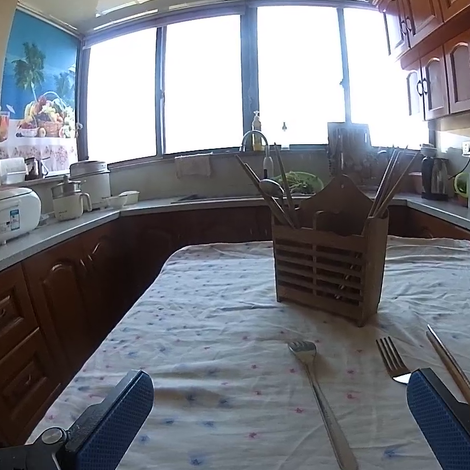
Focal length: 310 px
Find the distance between the slatted wooden utensil holder and the camera.
A) 0.40 metres
B) 0.72 metres
C) 1.30 metres
A
Looking at the slatted wooden utensil holder, how wide is it?
A) 0.16 metres
B) 0.03 metres
C) 0.02 metres
D) 0.07 metres
A
